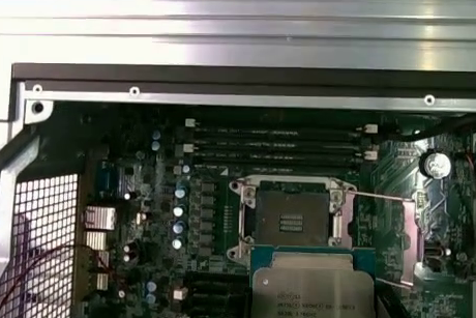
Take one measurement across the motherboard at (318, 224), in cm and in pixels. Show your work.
True size ≈ 30.1 cm
Edge pixels: (84, 215), (472, 231)
Apparent size = √((472 − 84)² + (231 − 215)²) = 388 px
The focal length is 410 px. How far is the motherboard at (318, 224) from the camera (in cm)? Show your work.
Depth = focal length × true size / apparent size = 410 × 30.1 / 388 = 31.8 cm
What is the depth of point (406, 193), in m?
0.323
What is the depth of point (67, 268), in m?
0.295
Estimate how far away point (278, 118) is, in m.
0.335
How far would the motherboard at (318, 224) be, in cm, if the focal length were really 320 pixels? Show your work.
Depth = focal length × true size / apparent size = 320 × 30.1 / 388 = 24.8 cm
